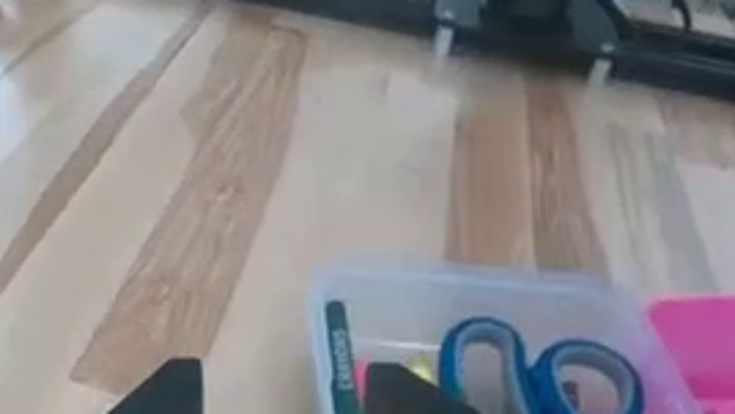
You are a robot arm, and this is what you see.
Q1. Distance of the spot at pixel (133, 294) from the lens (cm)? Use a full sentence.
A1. The range from the camera to the spot at pixel (133, 294) is 36.4 cm.

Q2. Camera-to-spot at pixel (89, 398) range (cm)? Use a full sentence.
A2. The camera is separated from the spot at pixel (89, 398) by 31.1 cm.

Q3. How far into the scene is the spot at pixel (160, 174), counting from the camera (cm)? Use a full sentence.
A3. The spot at pixel (160, 174) appears at a camera distance of 44.5 cm.

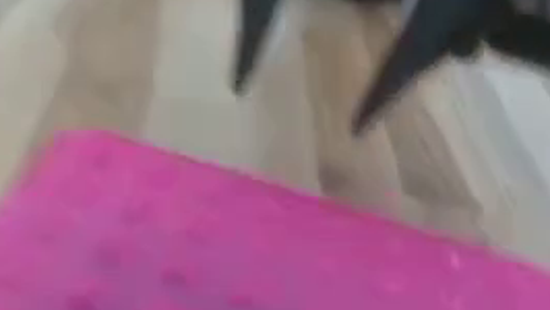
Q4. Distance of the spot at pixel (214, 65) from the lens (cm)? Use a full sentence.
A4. The range from the camera to the spot at pixel (214, 65) is 39.8 cm.

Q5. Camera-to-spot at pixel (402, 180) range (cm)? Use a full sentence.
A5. The camera is separated from the spot at pixel (402, 180) by 34.3 cm.

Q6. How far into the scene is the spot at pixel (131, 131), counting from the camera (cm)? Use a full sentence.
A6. The spot at pixel (131, 131) appears at a camera distance of 31.7 cm.

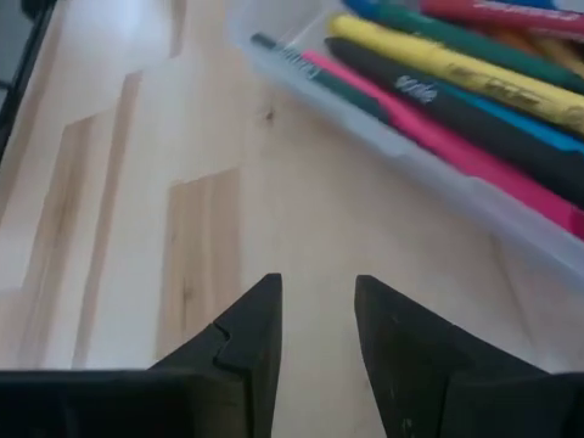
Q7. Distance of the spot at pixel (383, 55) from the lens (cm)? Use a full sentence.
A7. The range from the camera to the spot at pixel (383, 55) is 15.3 cm.

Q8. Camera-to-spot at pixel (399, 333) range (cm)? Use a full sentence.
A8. The camera is separated from the spot at pixel (399, 333) by 7.5 cm.

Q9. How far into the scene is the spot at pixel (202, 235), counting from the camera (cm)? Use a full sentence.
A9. The spot at pixel (202, 235) appears at a camera distance of 17.6 cm.

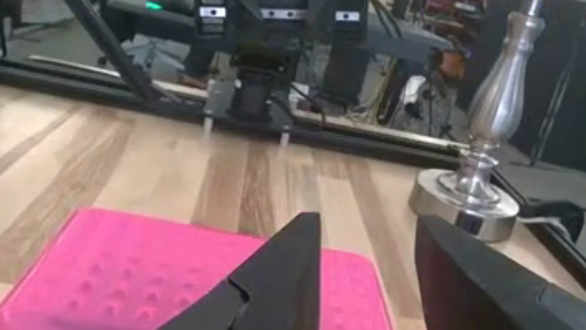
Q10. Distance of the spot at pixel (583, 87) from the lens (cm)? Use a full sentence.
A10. The range from the camera to the spot at pixel (583, 87) is 387.4 cm.

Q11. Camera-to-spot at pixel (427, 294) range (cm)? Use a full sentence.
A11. The camera is separated from the spot at pixel (427, 294) by 9.6 cm.

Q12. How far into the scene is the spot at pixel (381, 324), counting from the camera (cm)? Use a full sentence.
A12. The spot at pixel (381, 324) appears at a camera distance of 31.2 cm.

